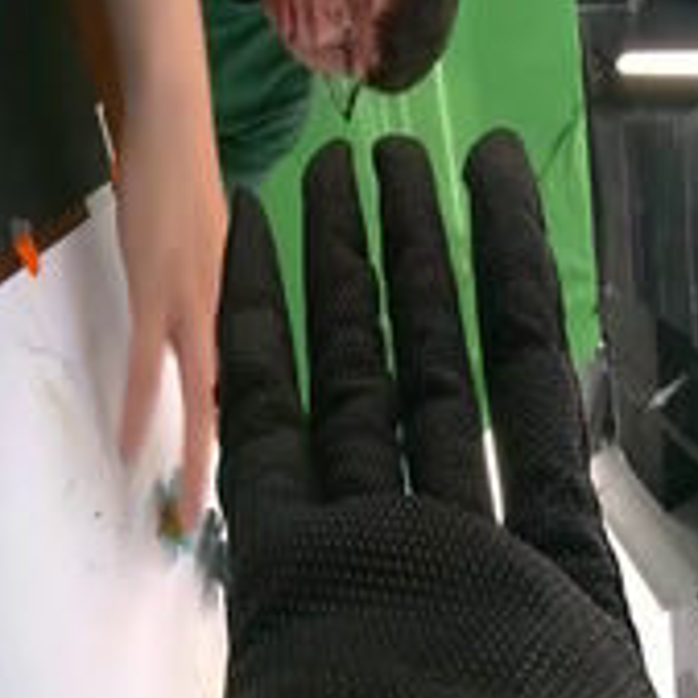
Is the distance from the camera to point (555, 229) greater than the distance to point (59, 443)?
yes
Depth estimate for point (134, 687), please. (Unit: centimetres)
about 27.1 centimeters
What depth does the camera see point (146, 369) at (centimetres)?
about 29.7 centimeters
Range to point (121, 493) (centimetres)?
about 29.4 centimeters
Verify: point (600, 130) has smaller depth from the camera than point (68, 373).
no
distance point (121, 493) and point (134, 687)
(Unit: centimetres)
about 6.3 centimeters
